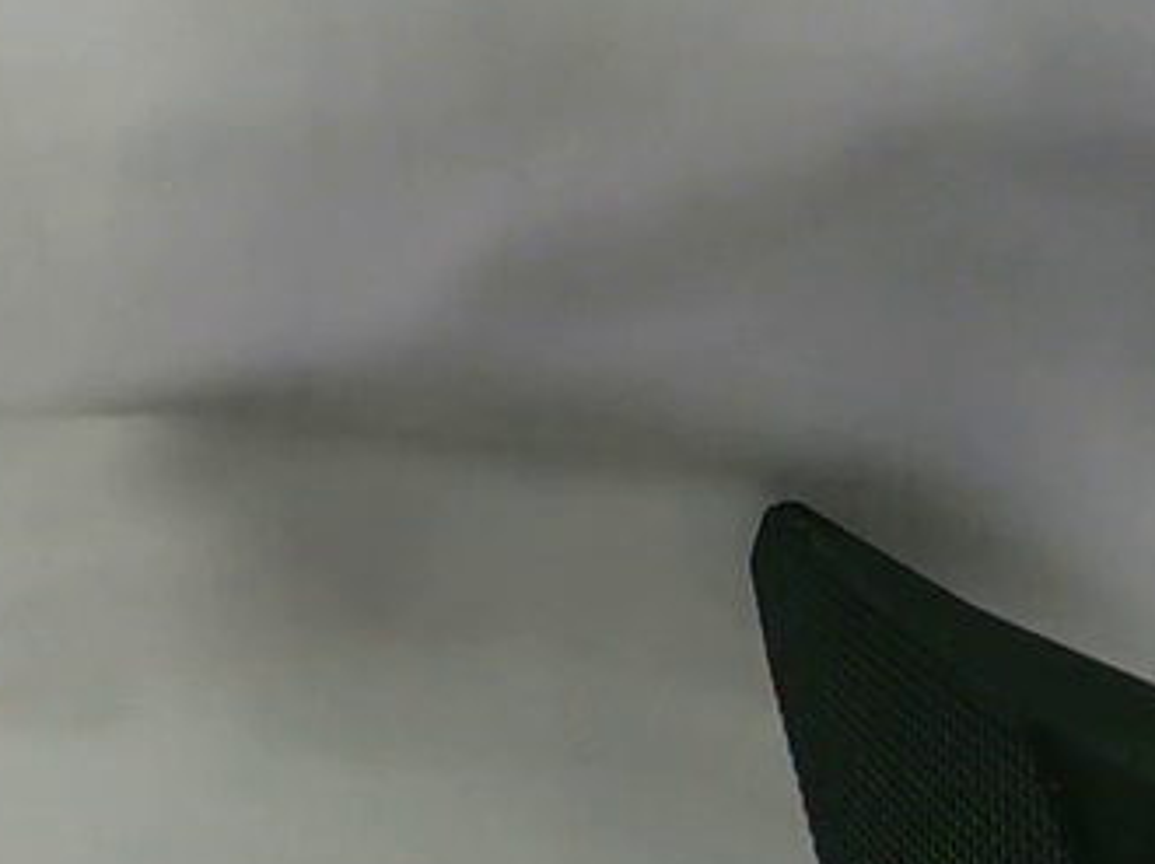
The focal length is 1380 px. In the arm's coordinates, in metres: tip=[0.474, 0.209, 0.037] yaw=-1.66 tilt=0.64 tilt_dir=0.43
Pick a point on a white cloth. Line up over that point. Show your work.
White cloth: pixel (841, 8)
Where the gripper would land: (399, 482)
Error right in the image ≈ 0.046 m
Error up in the image ≈ 0.056 m
Image right, in the arm's axes = (cos(yaw), sin(yaw)) = (cos(-1.66), sin(-1.66)) = (-0.089, -0.996)
Image up, in the arm's axes = (-sin(yaw), cos(yaw)) = (0.996, -0.089)
Move = error right × image right + error up × image up = 0.046 × (-0.089, -0.996) + 0.056 × (0.996, -0.089) = (0.052, -0.051) m
New position = tip + move = (0.474, 0.209) + (0.052, -0.051) = (0.526, 0.158) m
Length of the move = √(0.052² + (-0.051)²) = 0.073 m
Lined up before the move (within 0.02 m)? 0.073 ≥ 0.02, so no
